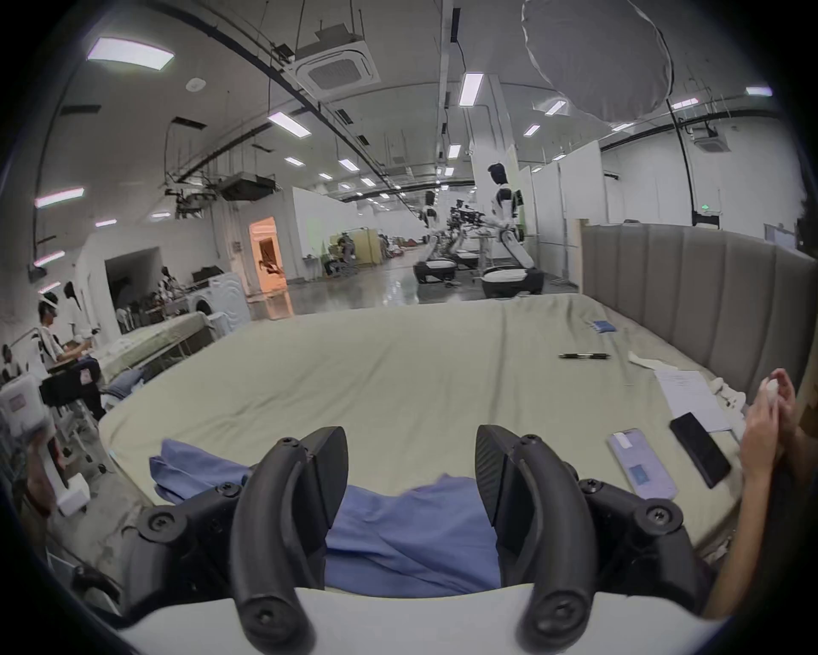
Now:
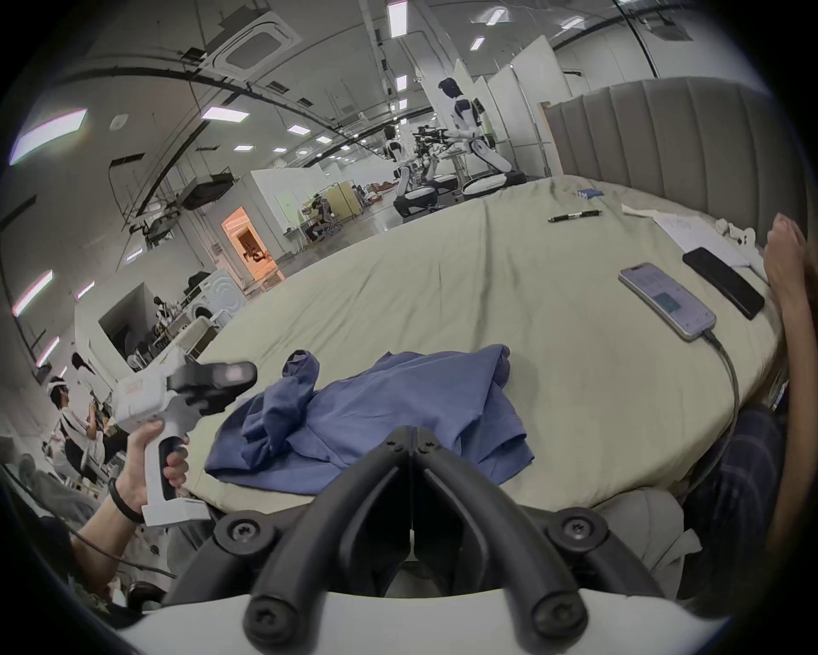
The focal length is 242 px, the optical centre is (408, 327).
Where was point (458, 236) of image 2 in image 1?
[473, 346]
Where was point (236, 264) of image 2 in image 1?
[249, 269]
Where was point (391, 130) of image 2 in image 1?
[432, 195]
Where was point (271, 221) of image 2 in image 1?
[295, 241]
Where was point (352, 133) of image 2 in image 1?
[395, 184]
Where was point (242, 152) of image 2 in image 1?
[291, 165]
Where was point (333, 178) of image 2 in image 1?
[365, 220]
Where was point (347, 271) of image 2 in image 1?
[359, 342]
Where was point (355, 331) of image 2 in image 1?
[361, 424]
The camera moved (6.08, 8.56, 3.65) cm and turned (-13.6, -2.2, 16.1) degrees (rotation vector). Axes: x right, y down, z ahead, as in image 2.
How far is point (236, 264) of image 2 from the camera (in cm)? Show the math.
In image 1: (249, 269)
Lens distortion: too large to triangulate
Depth ≈ 650.8 cm
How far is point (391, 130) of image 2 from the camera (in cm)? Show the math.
In image 1: (432, 195)
Lens distortion: too large to triangulate
Depth ≈ 304.7 cm
